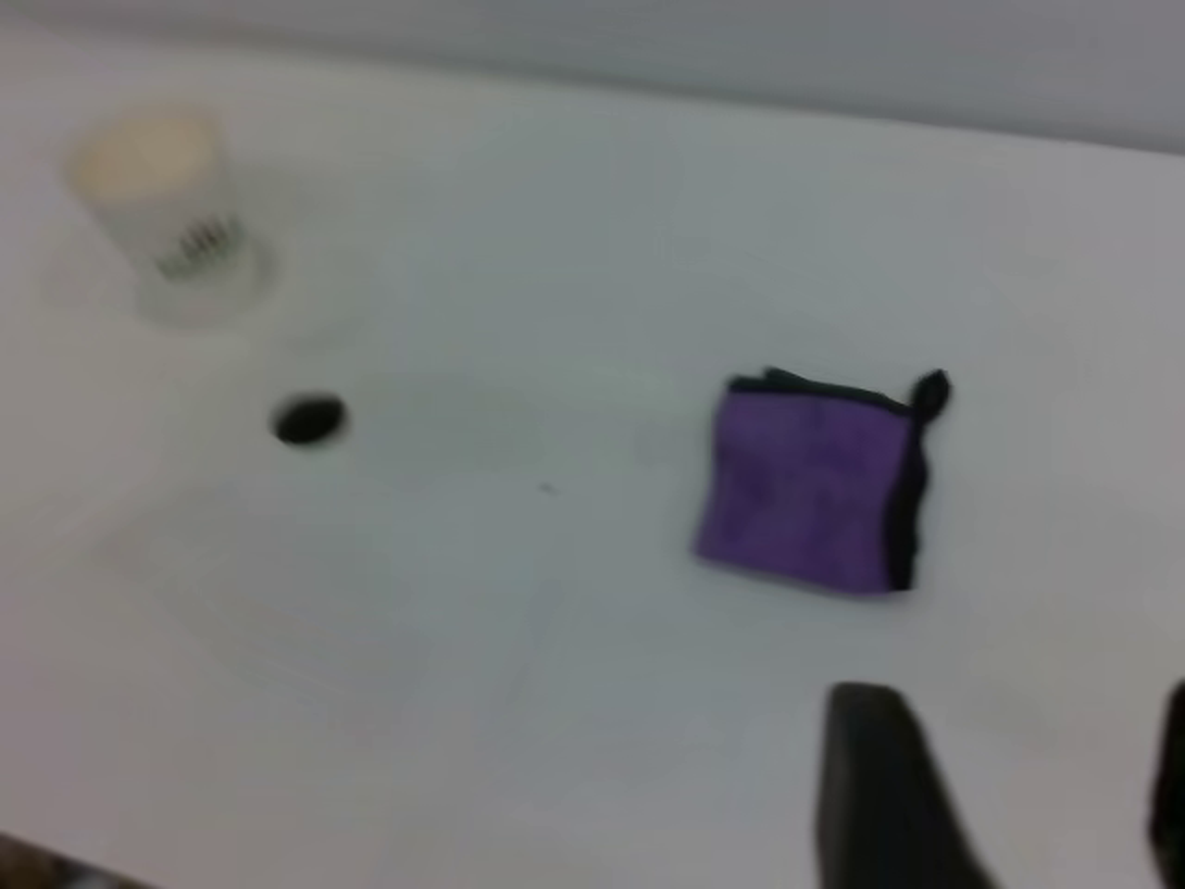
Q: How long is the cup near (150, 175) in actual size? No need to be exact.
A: Roughly 125 mm.
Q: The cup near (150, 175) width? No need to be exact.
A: Best guess: 75 mm.
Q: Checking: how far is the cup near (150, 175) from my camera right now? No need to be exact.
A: The cup near (150, 175) sits about 675 mm away.
